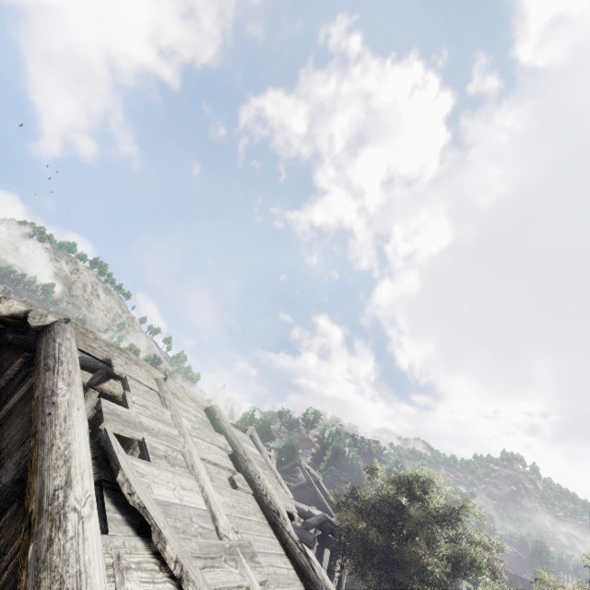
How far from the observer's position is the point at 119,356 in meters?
6.66

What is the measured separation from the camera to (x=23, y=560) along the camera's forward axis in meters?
2.55

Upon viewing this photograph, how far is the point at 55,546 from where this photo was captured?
254 centimetres

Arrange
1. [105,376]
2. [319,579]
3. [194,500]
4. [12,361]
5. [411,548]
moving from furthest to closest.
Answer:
[411,548] → [105,376] → [12,361] → [319,579] → [194,500]

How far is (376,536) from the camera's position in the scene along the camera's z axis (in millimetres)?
12633

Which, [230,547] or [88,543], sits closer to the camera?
[88,543]

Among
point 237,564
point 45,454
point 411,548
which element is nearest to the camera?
point 45,454

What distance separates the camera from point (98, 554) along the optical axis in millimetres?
2623

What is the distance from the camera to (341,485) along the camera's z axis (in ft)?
138

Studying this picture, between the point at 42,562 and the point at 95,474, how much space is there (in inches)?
43.3

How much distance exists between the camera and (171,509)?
4102 millimetres

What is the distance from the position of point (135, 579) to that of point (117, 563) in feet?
0.78

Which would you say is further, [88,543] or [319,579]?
[319,579]

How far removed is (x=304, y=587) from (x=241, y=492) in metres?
1.93

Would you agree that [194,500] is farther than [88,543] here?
Yes

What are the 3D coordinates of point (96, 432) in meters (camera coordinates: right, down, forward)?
(-7.04, 4.88, 10.45)

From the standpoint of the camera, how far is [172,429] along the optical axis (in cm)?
599

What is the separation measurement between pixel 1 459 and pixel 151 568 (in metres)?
2.60

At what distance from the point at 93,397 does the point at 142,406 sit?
3833 mm

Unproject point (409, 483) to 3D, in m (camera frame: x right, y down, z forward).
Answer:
(5.69, 9.34, 14.62)

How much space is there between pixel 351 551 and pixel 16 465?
1721 cm

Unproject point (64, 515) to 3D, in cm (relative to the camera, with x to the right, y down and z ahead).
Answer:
(-217, 208, 277)

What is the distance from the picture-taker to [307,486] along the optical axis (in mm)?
30125
